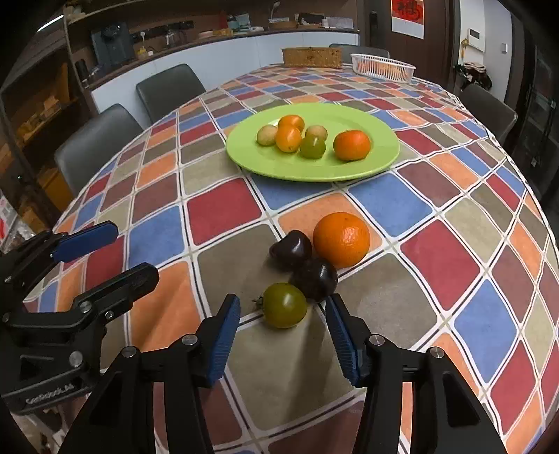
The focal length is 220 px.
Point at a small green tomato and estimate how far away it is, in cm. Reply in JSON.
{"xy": [284, 305], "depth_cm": 11.9}
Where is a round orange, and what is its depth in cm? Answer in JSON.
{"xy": [341, 239], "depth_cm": 13.0}
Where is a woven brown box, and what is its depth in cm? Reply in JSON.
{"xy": [312, 58], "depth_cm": 65.6}
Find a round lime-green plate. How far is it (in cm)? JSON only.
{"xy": [377, 164], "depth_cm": 19.1}
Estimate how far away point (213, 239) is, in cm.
18.1
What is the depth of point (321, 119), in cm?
29.3
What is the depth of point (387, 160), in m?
0.195
